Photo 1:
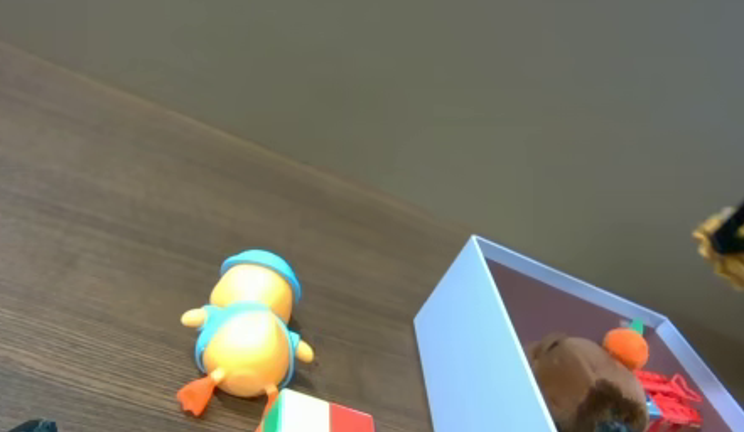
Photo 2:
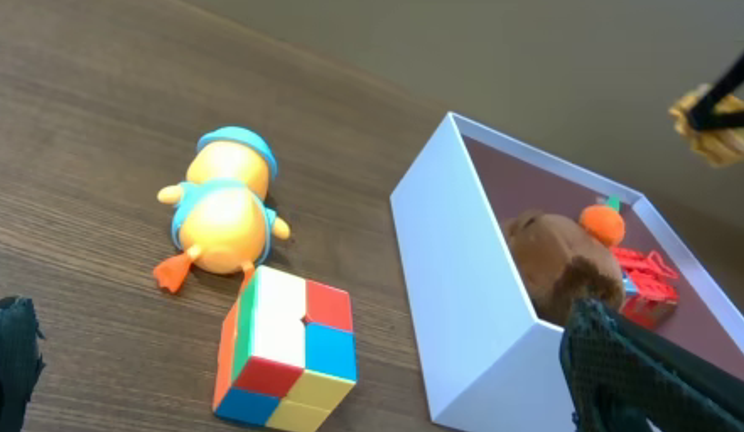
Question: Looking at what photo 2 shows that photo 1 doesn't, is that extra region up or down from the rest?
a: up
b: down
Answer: b

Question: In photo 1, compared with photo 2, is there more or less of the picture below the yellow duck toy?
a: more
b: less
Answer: b

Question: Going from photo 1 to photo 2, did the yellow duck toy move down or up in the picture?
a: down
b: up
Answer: b

